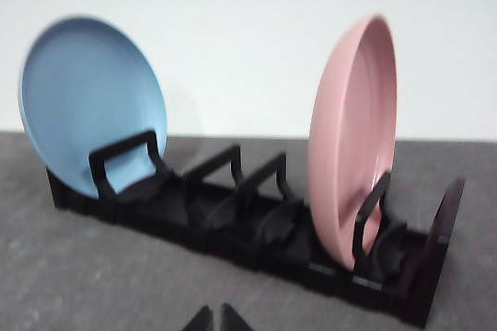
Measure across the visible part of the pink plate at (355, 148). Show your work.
Actual size ≈ 17.4 cm
Edges: (338, 262), (365, 18)
Size in pixels = √((365 - 338)² + (262 - 18)²) = 245 px
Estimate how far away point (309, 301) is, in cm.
34.0
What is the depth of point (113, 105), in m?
0.499
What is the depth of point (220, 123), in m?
0.718
